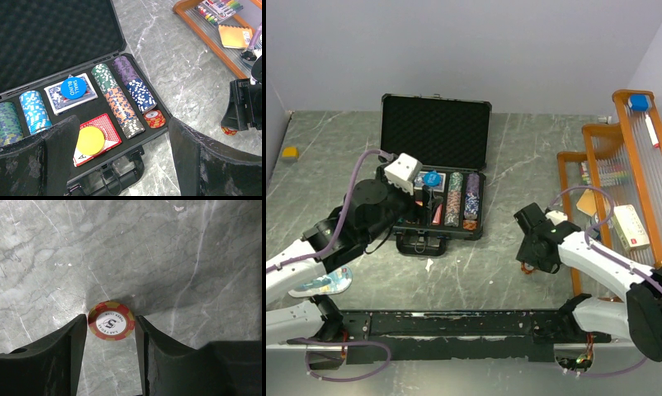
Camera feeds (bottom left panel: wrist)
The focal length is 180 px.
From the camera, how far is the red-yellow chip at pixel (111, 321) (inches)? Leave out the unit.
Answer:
6.0
